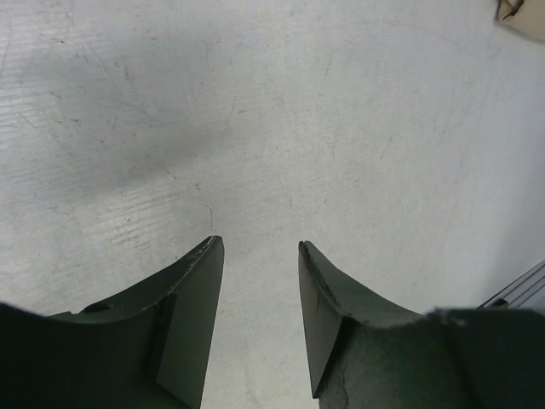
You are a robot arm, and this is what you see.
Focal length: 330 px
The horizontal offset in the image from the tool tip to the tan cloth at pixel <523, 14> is 24.9 centimeters right.
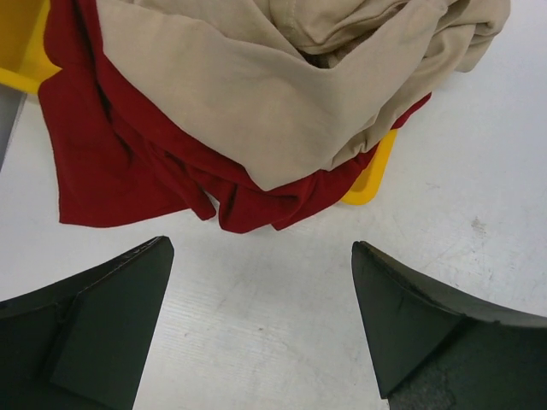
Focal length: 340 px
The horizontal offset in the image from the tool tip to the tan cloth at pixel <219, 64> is 2.6 centimeters left.
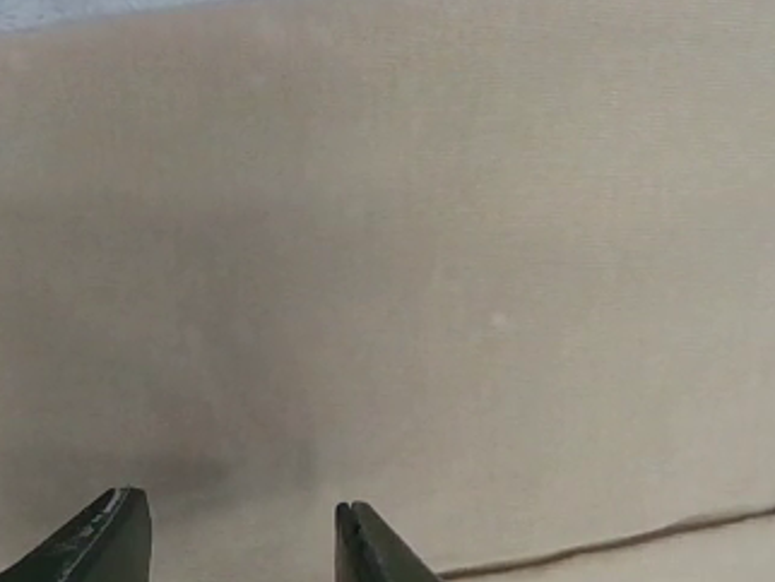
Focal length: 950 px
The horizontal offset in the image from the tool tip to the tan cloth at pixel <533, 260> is 5.0 centimeters right.
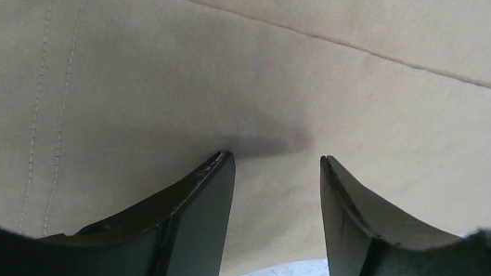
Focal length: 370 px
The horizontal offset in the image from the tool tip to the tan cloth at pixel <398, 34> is 5.3 centimeters right.
